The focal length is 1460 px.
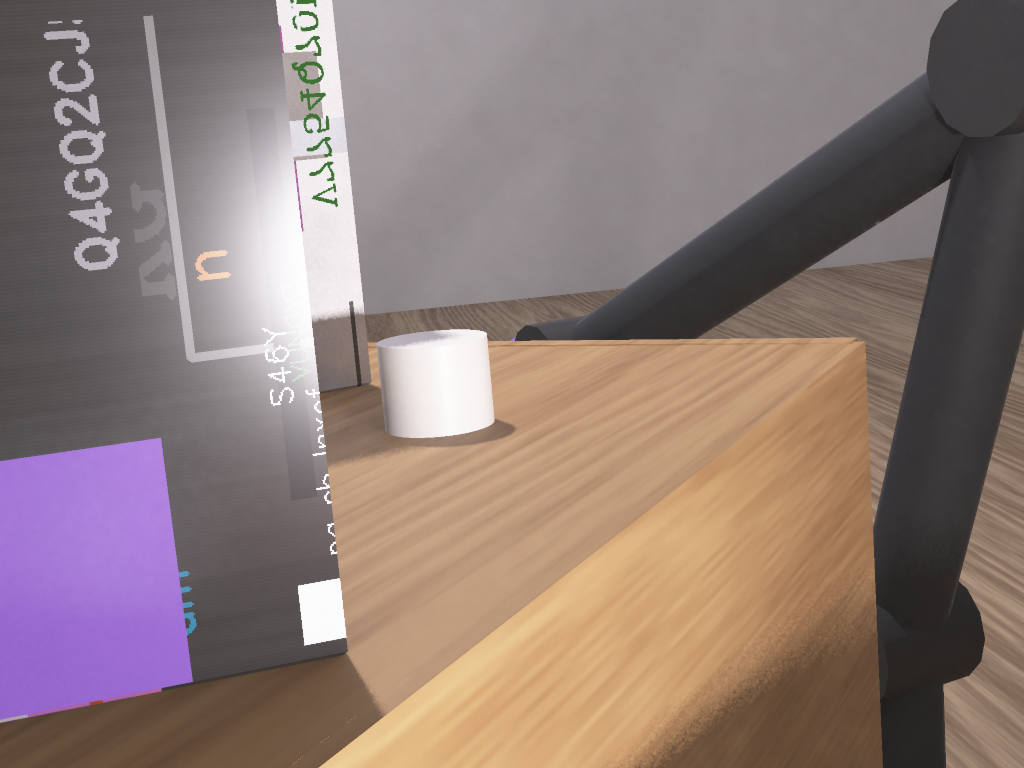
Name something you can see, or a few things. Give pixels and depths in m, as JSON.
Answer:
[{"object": "cylinder", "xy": [435, 383], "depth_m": 0.372}]

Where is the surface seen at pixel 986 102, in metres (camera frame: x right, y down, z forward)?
(0.192, -0.114, 0.592)

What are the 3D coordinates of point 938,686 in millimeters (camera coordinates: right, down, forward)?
(213, 151, 731)

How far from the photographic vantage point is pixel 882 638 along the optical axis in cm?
70.3

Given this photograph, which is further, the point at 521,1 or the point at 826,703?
the point at 521,1

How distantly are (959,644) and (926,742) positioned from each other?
53 millimetres

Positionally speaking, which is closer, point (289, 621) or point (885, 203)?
point (289, 621)

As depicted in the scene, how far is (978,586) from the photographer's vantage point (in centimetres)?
116.2

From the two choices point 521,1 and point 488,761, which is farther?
point 521,1

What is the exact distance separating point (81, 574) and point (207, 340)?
0.038m

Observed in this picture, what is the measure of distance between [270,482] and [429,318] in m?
2.822

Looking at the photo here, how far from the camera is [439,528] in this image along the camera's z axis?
11.44 inches

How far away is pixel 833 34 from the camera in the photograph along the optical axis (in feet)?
10.579

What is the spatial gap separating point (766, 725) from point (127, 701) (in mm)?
197

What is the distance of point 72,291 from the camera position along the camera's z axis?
0.203 m

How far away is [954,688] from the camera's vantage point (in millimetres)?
972

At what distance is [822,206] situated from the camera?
0.680m

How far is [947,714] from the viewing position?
93.3 centimetres
